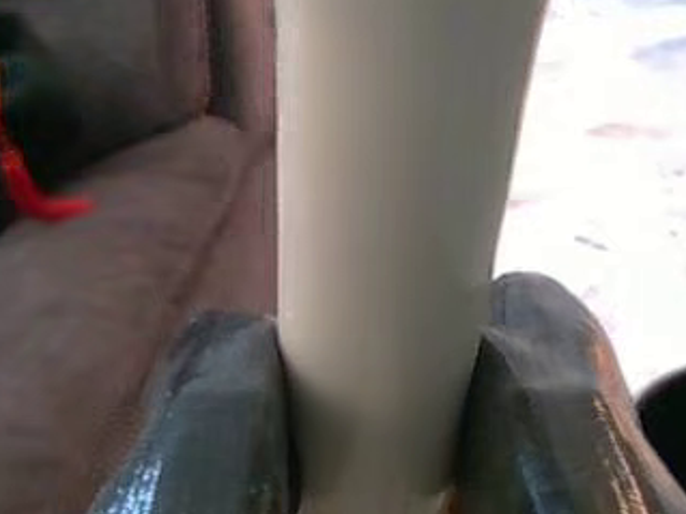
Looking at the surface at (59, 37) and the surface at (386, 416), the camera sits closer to the surface at (386, 416).
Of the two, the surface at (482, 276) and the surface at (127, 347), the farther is the surface at (127, 347).
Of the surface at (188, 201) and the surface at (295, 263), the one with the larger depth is the surface at (188, 201).
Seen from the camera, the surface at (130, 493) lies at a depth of 6.4 cm.
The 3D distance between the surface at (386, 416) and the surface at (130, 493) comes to 2.9 cm.
